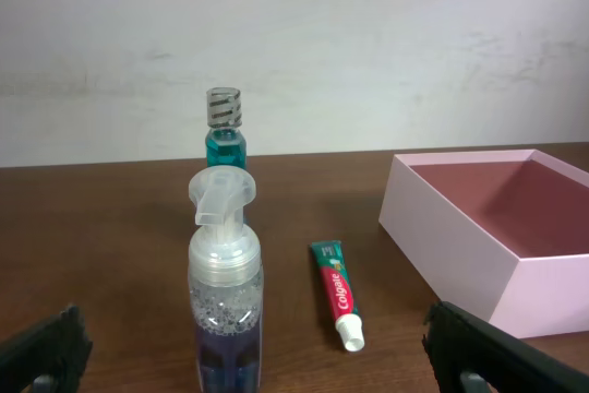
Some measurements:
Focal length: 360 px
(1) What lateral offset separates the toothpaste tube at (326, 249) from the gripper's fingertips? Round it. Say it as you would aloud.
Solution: right by three inches
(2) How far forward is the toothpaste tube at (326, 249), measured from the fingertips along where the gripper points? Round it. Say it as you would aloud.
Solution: ten inches
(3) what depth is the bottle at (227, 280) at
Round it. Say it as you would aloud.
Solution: seven inches
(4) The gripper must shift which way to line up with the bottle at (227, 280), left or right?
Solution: left
